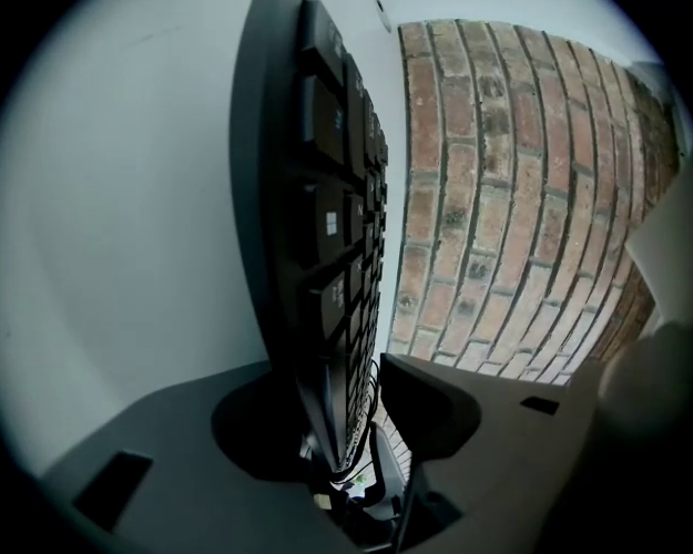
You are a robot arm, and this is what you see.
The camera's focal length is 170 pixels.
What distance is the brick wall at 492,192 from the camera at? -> 22.0 cm.
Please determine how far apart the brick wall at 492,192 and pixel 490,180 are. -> 2.2 cm.
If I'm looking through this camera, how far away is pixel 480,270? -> 27.9 cm.
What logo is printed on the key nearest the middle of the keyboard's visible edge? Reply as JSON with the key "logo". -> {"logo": "Windows"}
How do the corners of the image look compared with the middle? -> The corners are dark, while the middle is brighter.
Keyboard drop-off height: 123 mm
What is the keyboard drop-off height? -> The keyboard drop-off height is 123 mm.
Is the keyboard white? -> No, the keyboard is black.
